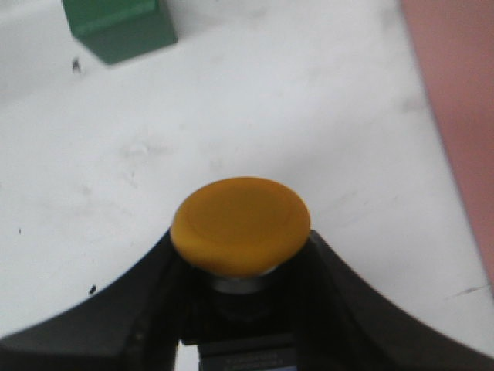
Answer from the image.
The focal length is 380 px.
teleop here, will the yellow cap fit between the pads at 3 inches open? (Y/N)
Y.
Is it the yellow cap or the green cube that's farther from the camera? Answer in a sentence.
The more distant is the green cube.
